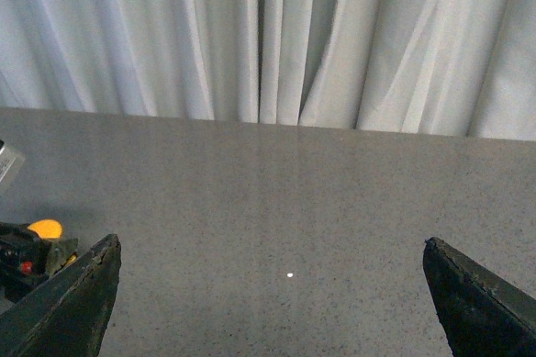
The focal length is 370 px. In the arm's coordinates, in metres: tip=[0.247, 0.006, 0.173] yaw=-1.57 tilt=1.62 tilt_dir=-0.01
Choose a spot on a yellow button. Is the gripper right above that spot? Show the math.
Yellow button: pixel (47, 228)
Going straight down, the gripper lands: below the image
Error right in the image ≈ -0.199 m
Error up in the image ≈ 0.203 m
Image right, in the arm's axes = (cos(yaw), sin(yaw)) = (cos(-1.57), sin(-1.57)) = (0.001, -1.000)
Image up, in the arm's axes = (-sin(yaw), cos(yaw)) = (1.000, 0.001)
Move = error right * image right + error up * image up = -0.199 * (0.001, -1.000) + 0.203 * (1.000, 0.001) = (0.203, 0.199) m
Goal = tip + move = (0.247, 0.006) + (0.203, 0.199) = (0.450, 0.205) m
Length of the move = sqrt(0.203^2 + 0.199^2) = 0.284 m
Lined up (within 0.02 m)? 0.284 >= 0.02, so no
